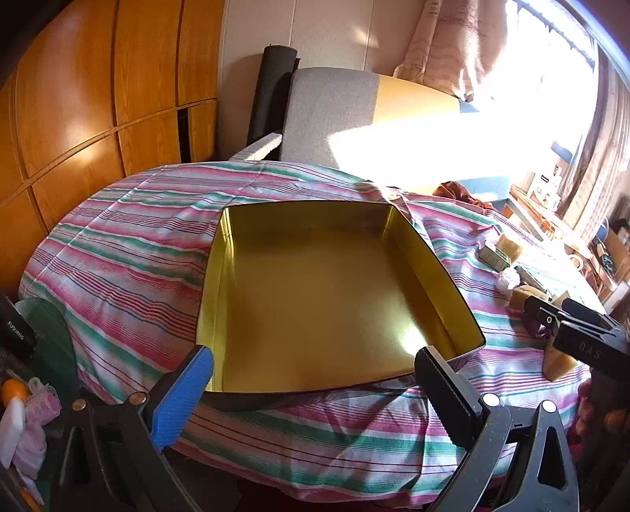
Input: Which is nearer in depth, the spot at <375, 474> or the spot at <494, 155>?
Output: The spot at <375, 474>.
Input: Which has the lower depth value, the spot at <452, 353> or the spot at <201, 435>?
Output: The spot at <201, 435>.
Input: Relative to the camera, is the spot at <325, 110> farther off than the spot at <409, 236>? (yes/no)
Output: Yes.
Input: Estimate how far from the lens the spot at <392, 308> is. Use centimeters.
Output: About 29.1cm.
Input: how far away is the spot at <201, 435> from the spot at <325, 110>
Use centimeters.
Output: About 110.8cm.
